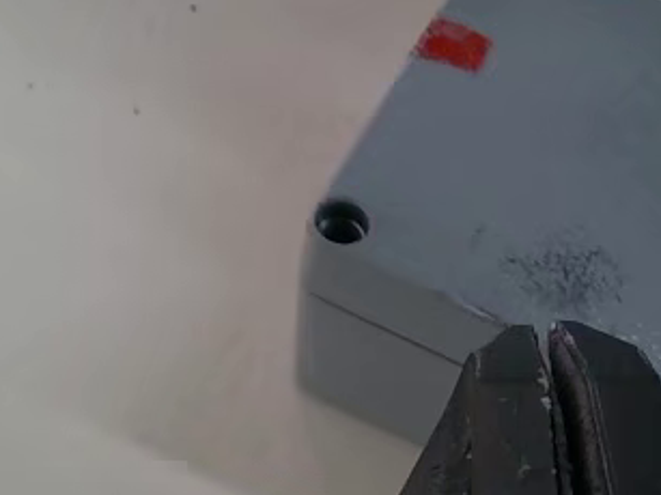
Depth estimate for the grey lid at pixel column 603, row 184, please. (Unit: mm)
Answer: Approximately 127 millimeters
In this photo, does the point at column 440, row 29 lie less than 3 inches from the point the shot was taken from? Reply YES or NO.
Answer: NO
